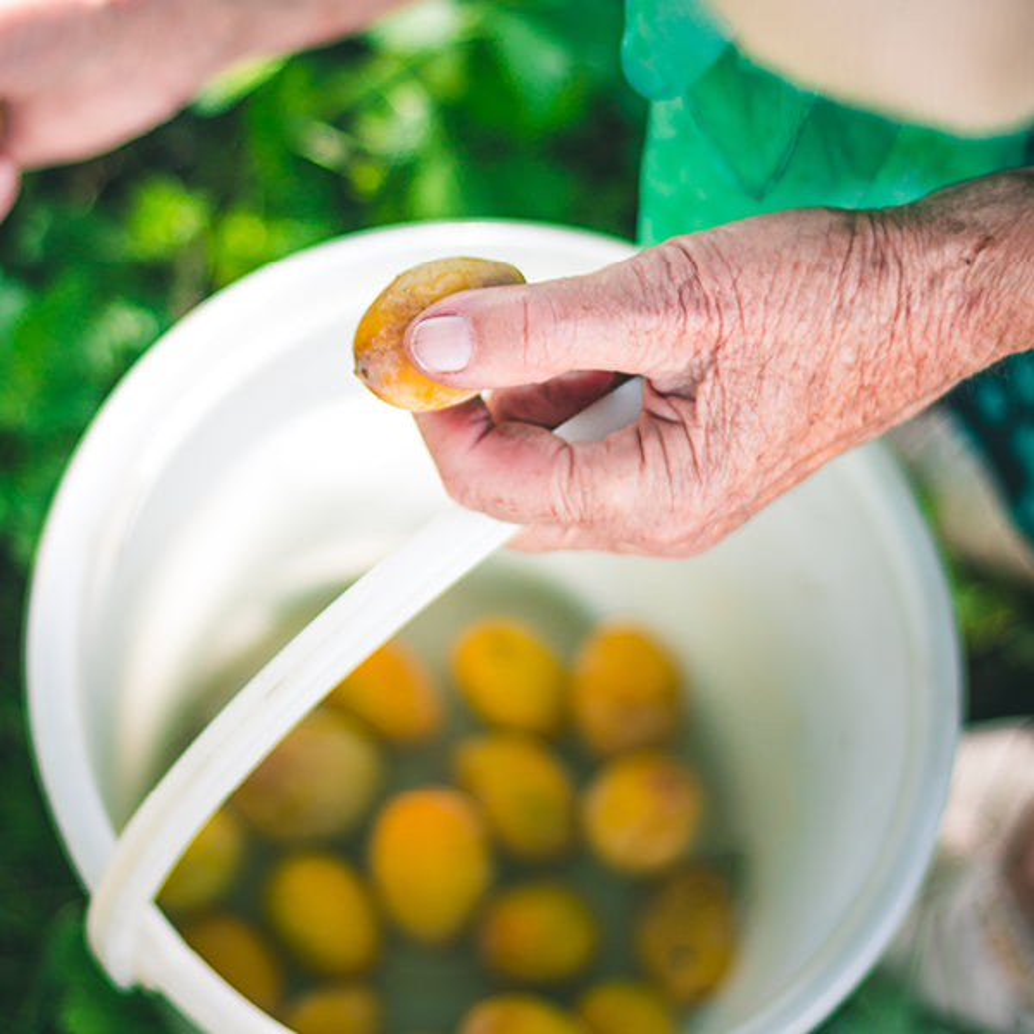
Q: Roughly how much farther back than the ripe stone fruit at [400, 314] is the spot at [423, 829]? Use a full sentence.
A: The additional distance from the camera to the spot at [423, 829], beyond the ripe stone fruit at [400, 314], is 15.5 cm.
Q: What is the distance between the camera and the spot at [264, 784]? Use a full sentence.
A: The distance between the lens and the spot at [264, 784] is 52.9 cm.
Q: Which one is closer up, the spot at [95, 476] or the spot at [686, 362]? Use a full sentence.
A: In the depth comparison of the spot at [95, 476] and the spot at [686, 362], the closer one is the spot at [686, 362].
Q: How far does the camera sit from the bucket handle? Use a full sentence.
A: The camera depth at the bucket handle is 37.3 cm.
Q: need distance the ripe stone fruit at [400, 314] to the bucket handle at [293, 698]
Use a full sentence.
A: The segment joining the ripe stone fruit at [400, 314] and the bucket handle at [293, 698] has a length of 8.9 cm.
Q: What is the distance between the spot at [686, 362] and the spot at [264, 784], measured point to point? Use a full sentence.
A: The spot at [264, 784] lies at a distance from the spot at [686, 362] of about 22.1 cm.
